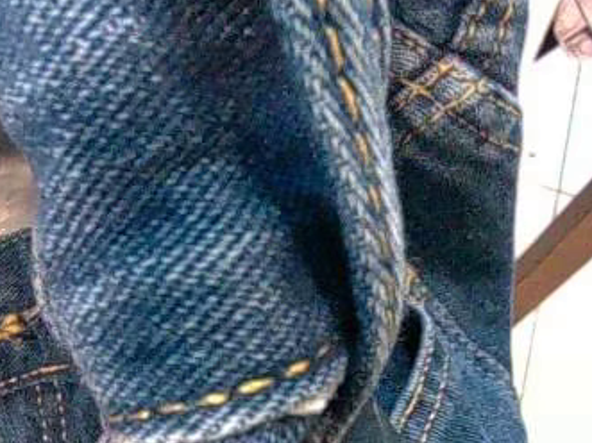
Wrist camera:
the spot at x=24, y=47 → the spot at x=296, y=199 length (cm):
2.6
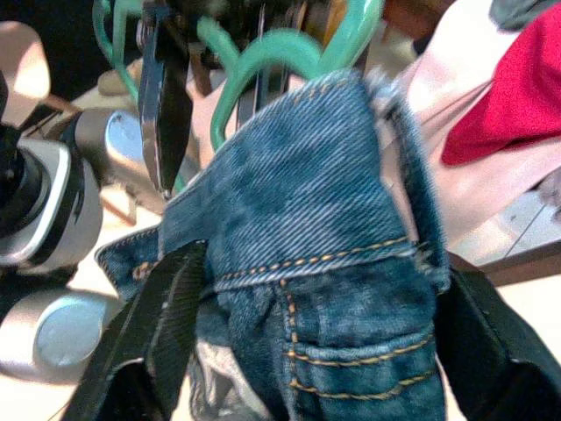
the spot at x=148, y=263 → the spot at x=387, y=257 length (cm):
10.6
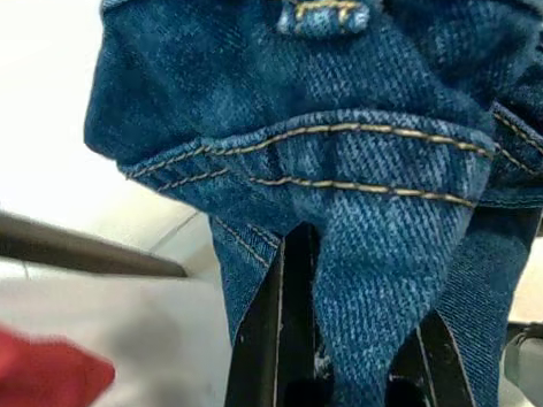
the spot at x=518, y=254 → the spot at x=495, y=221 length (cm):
1.3
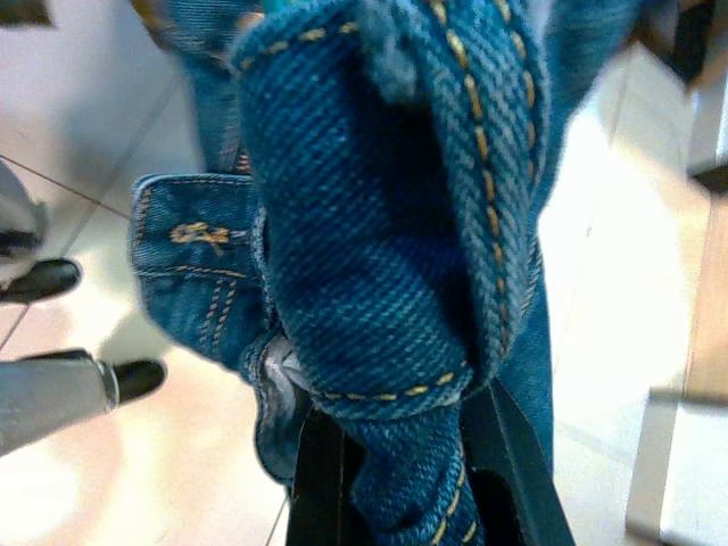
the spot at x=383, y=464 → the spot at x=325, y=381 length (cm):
1.3
